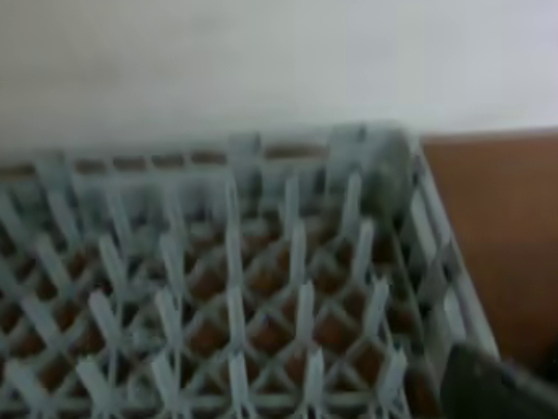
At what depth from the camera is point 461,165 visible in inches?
23.51

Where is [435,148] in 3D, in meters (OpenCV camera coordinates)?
(0.169, -0.069, 0.613)

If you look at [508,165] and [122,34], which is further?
[508,165]

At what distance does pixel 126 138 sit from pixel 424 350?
373 millimetres

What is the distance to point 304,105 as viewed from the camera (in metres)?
0.574

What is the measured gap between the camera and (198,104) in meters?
0.557

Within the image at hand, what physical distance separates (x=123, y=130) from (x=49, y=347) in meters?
0.253

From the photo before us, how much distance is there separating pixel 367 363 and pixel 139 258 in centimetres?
22.8

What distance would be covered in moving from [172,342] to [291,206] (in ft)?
0.547

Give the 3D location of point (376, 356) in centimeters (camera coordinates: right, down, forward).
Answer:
(7.6, 11.9, 44.9)

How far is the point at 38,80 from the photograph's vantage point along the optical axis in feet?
1.671

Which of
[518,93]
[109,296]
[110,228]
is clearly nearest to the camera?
[109,296]

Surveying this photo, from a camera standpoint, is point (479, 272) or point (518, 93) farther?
point (518, 93)

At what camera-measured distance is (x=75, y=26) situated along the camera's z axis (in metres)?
0.471

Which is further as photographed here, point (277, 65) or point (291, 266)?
point (277, 65)

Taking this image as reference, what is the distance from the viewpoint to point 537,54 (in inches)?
21.86

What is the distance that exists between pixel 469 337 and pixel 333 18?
0.299m

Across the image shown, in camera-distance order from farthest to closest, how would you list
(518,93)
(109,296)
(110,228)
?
(518,93)
(110,228)
(109,296)

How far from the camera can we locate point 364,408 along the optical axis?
0.419 m

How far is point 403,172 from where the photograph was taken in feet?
1.610

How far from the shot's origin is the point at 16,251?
0.504 metres

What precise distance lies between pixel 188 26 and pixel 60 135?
0.204m

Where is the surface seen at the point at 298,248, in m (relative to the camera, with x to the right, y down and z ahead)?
(0.015, 0.034, 0.478)
